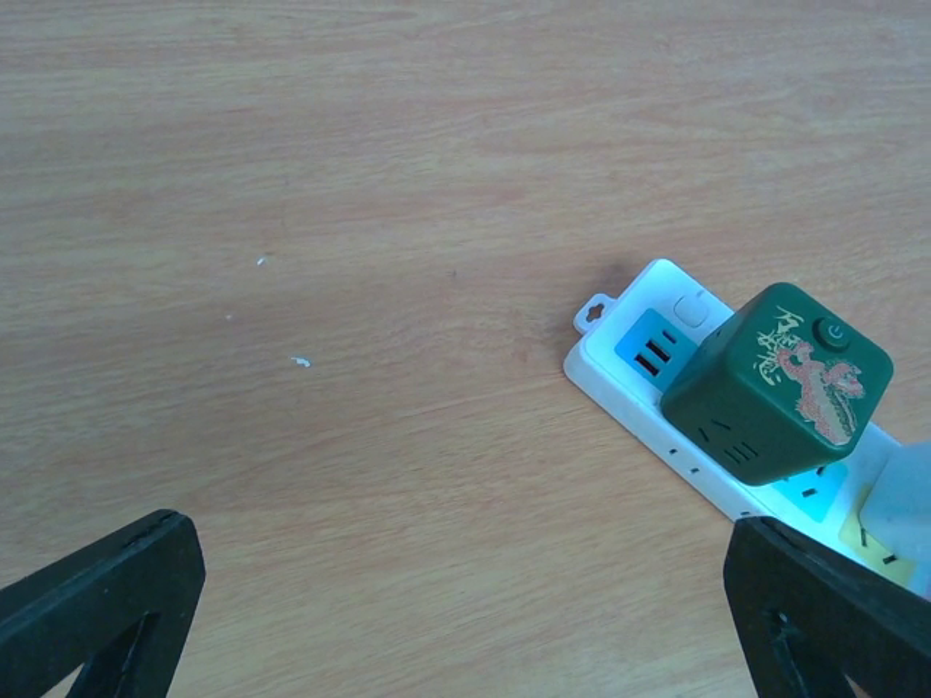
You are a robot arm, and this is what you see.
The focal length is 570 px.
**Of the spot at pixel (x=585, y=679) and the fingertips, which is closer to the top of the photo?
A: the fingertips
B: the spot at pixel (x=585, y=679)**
A

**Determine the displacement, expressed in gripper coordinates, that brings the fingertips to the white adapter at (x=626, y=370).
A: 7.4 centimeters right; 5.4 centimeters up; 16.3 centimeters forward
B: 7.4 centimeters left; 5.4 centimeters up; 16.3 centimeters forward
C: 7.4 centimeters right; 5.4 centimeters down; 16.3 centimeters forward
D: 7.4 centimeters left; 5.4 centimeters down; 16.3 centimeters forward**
C

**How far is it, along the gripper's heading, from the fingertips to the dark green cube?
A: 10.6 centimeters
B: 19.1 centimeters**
A

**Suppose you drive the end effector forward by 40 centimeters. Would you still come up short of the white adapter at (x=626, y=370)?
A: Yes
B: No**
B

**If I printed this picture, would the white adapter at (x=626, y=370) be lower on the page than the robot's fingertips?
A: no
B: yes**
A

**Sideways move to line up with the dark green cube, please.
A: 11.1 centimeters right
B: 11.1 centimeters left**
A

